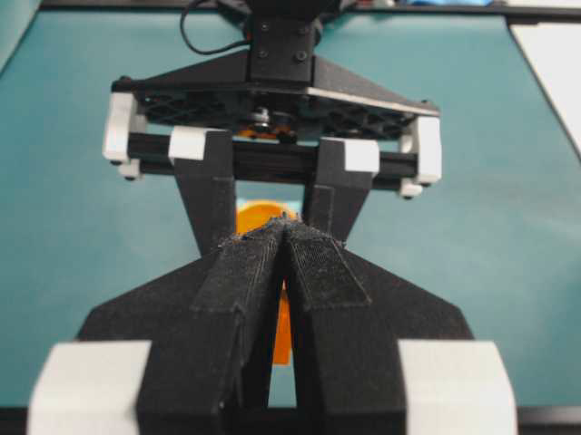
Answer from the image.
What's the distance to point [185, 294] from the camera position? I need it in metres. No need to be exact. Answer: 0.07 m
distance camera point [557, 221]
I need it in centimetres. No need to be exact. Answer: 53 cm
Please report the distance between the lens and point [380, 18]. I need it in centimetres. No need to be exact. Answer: 84 cm
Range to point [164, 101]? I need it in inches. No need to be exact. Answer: 9 in
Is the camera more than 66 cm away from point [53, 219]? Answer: nope
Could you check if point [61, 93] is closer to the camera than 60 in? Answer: yep
